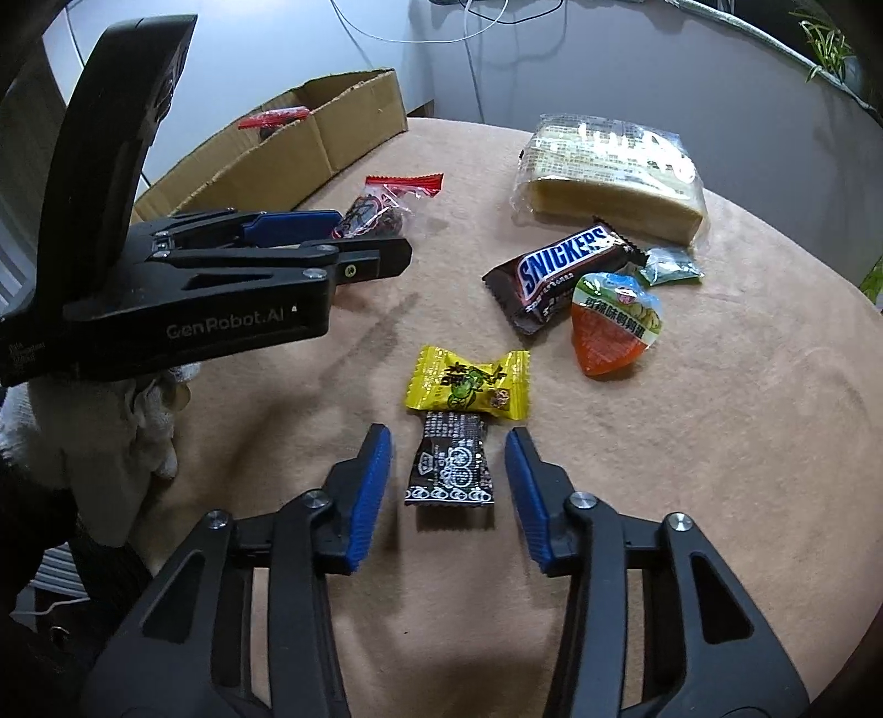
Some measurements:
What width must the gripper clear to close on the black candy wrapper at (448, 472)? 24 mm
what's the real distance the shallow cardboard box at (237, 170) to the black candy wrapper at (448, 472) 211 mm
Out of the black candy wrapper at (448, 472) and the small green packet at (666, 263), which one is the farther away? the small green packet
